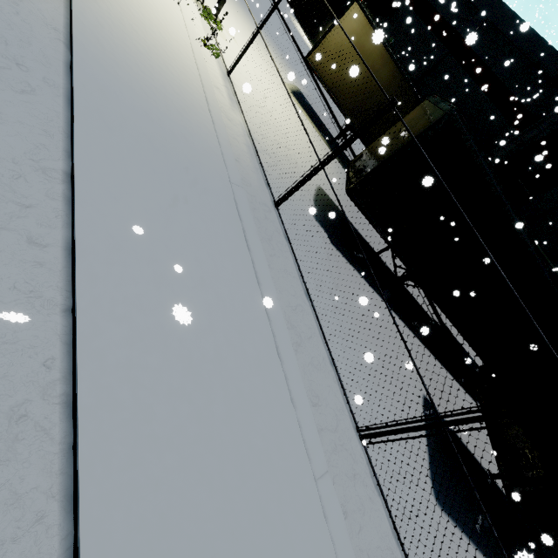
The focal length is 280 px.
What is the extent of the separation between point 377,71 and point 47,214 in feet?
44.9

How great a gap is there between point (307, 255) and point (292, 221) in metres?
0.94

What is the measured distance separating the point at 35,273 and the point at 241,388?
7.98ft

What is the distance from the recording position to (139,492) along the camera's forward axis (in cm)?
228

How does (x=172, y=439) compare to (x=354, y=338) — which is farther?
(x=354, y=338)

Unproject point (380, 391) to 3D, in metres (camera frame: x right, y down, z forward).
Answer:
(2.32, 2.57, 6.36)

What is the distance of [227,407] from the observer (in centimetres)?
317

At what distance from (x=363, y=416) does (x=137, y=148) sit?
587 centimetres

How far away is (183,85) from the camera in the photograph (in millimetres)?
5863

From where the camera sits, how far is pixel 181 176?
4.46 metres

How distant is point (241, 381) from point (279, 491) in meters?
1.26

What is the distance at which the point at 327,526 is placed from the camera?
11.1ft

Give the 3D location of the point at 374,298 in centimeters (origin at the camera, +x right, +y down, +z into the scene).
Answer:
(300, 62, 878)

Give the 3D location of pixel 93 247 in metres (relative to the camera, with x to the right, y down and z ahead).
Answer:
(-1.94, -0.33, 2.93)

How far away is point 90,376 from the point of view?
2.39m

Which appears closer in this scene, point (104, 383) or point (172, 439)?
point (104, 383)

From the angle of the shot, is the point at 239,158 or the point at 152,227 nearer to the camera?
the point at 152,227

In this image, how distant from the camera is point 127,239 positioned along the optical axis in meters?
3.25

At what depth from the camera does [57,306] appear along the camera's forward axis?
8.52ft

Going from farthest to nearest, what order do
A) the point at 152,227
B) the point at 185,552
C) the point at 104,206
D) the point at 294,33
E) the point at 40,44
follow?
the point at 294,33 → the point at 40,44 → the point at 152,227 → the point at 104,206 → the point at 185,552

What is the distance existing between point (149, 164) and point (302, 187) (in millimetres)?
5221

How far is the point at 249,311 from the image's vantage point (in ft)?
13.6

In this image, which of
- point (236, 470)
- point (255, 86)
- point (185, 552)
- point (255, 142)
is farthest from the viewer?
point (255, 86)
